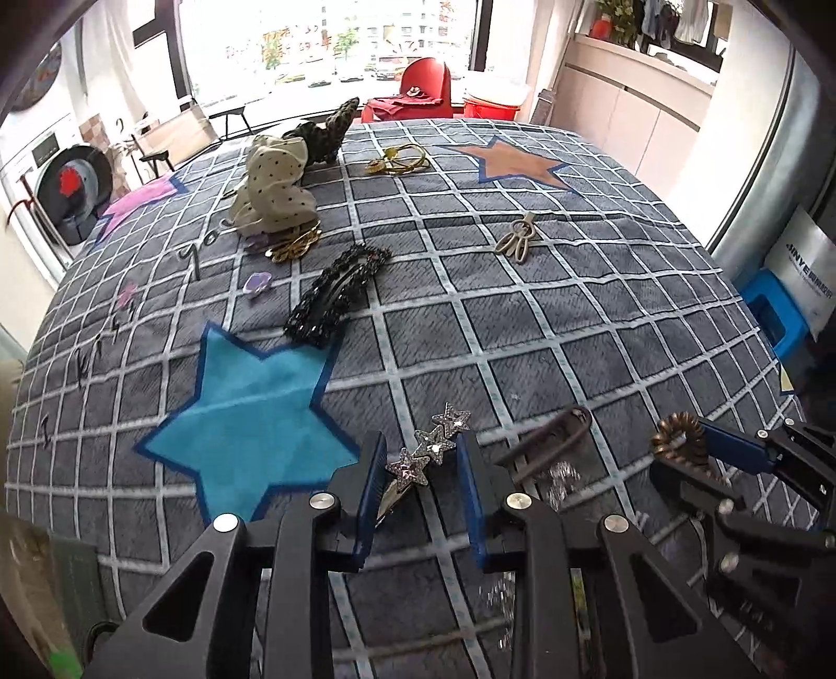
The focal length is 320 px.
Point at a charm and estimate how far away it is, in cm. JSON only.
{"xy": [407, 470], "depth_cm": 12.0}
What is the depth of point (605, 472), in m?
0.12
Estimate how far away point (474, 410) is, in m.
0.14
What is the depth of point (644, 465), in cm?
12.5
